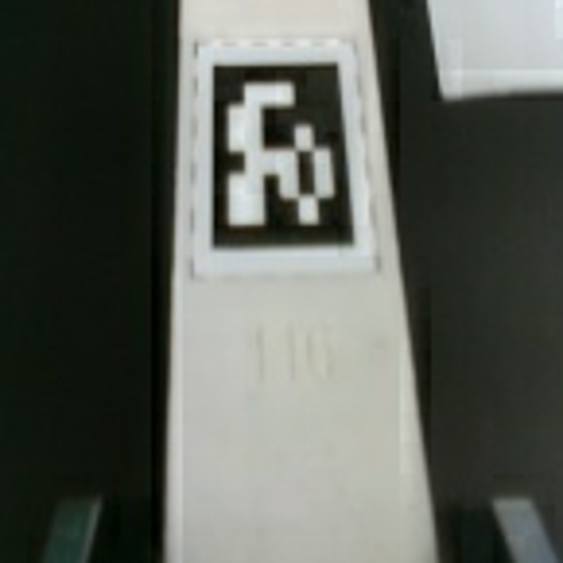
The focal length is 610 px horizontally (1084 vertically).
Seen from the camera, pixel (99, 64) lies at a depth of 187 millimetres.
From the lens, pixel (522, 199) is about 192 millimetres away.
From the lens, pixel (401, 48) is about 201 millimetres away.
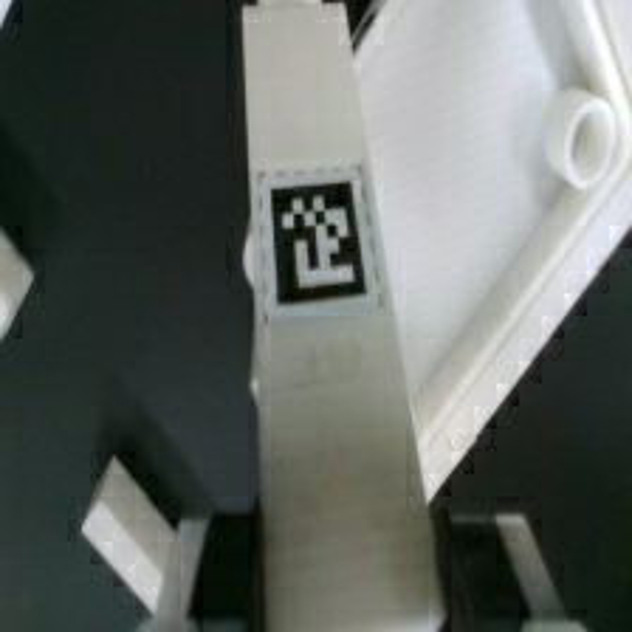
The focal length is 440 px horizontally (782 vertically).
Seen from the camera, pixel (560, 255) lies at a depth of 303 millimetres.
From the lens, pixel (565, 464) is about 377 millimetres away.
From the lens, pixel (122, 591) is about 365 millimetres away.
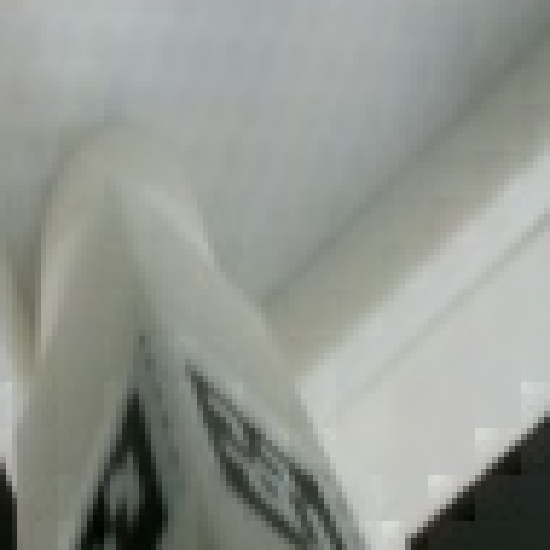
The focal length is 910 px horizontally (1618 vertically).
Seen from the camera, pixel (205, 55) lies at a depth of 179 millimetres.
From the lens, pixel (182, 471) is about 93 millimetres away.
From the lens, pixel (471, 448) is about 180 millimetres away.
